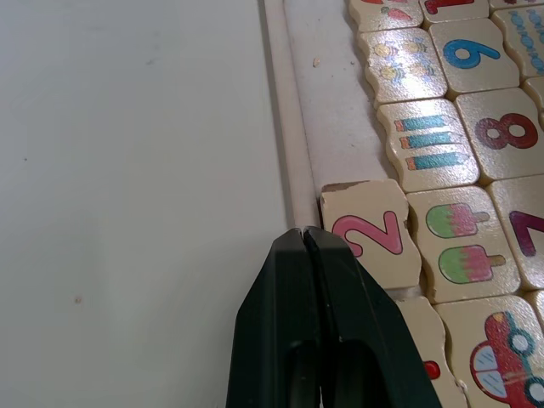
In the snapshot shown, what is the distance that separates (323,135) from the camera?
0.125 metres

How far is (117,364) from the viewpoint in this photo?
0.099m

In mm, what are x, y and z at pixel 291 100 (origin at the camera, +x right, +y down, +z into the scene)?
(7, -40, 131)

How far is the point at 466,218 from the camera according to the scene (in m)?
0.106

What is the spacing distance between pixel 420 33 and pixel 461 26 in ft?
0.058

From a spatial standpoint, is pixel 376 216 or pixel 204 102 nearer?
pixel 376 216

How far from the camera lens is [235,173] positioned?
122 mm

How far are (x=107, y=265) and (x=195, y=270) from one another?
30 millimetres

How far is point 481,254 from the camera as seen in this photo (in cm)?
10.2

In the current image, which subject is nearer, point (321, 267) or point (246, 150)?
point (321, 267)

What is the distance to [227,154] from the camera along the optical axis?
0.410ft

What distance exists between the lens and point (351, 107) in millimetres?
129

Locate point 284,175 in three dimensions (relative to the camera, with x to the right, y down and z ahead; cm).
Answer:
(0.4, -1.0, 12.0)

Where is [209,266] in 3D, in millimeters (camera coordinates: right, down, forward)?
(-21, 20, 109)

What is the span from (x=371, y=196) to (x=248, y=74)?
2.84 inches

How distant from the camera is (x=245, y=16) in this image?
0.152 meters

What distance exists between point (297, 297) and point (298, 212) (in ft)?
0.161

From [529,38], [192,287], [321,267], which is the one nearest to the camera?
[321,267]

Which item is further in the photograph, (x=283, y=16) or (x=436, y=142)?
(x=283, y=16)

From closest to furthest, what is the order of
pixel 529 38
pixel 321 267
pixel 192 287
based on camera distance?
pixel 321 267
pixel 192 287
pixel 529 38

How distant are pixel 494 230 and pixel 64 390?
13.9 centimetres

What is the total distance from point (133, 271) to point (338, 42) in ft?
0.399

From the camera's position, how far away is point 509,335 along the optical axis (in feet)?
0.306
